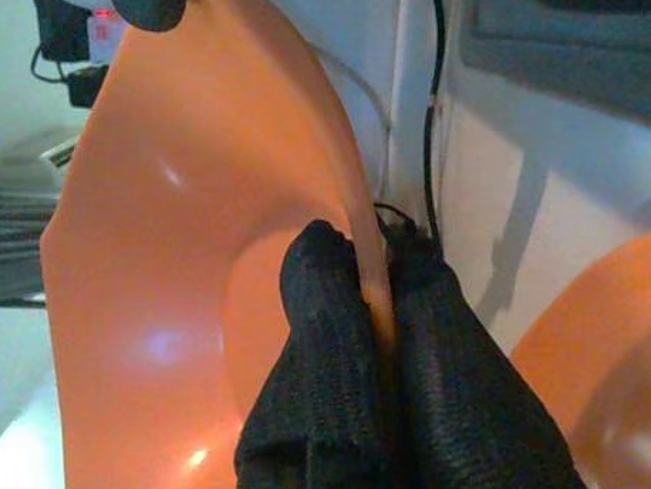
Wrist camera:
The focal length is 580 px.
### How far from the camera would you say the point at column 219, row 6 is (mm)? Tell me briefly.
Depth: 120 mm.

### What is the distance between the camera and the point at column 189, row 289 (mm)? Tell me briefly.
229 mm or so.

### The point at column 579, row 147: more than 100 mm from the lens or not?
Yes.

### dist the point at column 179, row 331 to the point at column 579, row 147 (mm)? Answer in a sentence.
The distance is about 179 mm.

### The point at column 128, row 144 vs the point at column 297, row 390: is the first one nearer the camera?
No.

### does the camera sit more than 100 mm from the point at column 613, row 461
Yes.

